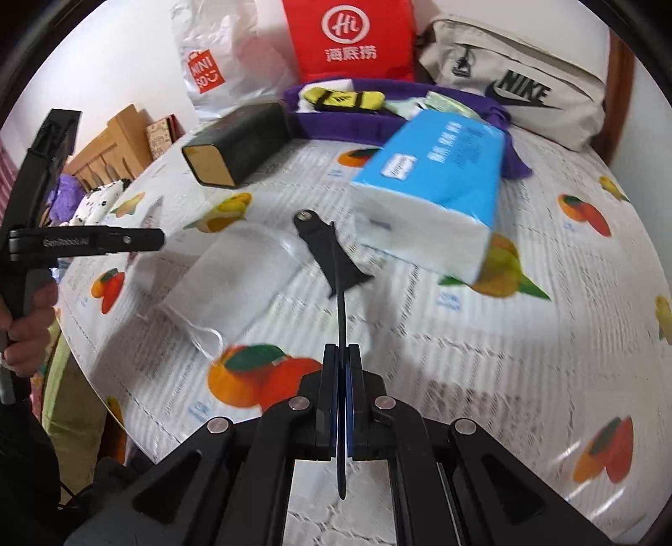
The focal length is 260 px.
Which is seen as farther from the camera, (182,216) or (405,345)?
(182,216)

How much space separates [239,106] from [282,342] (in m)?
0.513

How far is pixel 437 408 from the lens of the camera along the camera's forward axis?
121mm

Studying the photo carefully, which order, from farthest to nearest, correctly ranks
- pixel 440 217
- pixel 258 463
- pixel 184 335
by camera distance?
pixel 184 335 > pixel 440 217 > pixel 258 463

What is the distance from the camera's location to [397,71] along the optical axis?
346mm

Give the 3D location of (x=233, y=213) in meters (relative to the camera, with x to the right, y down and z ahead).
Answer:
(-0.106, -0.071, 0.233)

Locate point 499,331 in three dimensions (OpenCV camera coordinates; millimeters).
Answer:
(98, 28, 138)

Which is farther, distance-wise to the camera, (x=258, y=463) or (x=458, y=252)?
(x=458, y=252)

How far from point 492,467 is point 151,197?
1.492 feet

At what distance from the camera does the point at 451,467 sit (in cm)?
5.7

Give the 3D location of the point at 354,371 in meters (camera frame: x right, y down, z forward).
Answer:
(0.005, 0.033, 0.095)

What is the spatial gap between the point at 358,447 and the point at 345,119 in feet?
1.017

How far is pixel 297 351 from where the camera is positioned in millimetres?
150

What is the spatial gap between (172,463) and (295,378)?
97 millimetres

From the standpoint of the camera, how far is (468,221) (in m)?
0.122

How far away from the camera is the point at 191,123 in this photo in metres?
0.641

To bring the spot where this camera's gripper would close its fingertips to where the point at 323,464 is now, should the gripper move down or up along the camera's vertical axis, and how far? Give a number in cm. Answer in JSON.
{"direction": "down", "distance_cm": 5.7}

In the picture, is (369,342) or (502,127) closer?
(369,342)

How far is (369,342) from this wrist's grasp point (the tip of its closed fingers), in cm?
2.4

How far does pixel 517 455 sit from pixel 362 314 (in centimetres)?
13.1

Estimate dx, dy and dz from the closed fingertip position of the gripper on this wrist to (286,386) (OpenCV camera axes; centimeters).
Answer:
(-3.3, 2.1, 0.9)

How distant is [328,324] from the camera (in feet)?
0.514

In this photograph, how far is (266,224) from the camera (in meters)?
0.216

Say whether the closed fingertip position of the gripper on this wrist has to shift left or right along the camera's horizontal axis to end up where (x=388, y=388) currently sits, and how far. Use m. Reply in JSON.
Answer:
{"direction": "right", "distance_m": 0.025}

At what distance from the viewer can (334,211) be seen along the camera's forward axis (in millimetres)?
215

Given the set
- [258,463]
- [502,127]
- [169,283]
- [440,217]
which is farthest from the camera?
[502,127]

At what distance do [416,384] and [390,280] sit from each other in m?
0.069
